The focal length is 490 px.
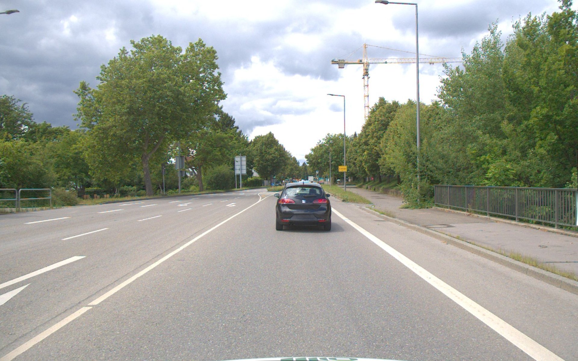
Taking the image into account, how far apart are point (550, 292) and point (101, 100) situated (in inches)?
1573

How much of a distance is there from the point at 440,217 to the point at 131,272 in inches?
513

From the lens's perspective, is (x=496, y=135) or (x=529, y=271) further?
(x=496, y=135)

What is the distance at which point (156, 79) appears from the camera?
4157cm

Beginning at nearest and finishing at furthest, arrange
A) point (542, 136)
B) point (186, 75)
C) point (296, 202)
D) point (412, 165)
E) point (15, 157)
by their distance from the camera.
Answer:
point (296, 202) < point (542, 136) < point (412, 165) < point (15, 157) < point (186, 75)

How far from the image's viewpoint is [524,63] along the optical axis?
17.5 metres

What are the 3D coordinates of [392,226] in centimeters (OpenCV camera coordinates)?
(342, 162, 1692)

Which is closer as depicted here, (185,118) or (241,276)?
(241,276)

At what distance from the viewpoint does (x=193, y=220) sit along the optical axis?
19416mm

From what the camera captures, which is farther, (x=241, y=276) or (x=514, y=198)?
(x=514, y=198)

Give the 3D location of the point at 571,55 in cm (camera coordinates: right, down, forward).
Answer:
(968, -405, 1691)

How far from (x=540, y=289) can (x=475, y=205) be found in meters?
11.9

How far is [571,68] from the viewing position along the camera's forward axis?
17109mm

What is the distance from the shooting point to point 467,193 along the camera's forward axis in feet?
62.6

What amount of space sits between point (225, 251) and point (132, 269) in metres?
2.57

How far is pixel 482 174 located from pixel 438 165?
2508 millimetres

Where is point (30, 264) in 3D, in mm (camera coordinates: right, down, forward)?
(-4833, 1523, 8924)

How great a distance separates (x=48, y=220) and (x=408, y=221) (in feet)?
46.3

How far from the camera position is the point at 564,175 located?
1645 centimetres

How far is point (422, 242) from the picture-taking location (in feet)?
40.3

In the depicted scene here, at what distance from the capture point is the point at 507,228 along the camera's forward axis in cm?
1349

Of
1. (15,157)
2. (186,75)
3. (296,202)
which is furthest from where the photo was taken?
(186,75)

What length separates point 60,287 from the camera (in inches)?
279
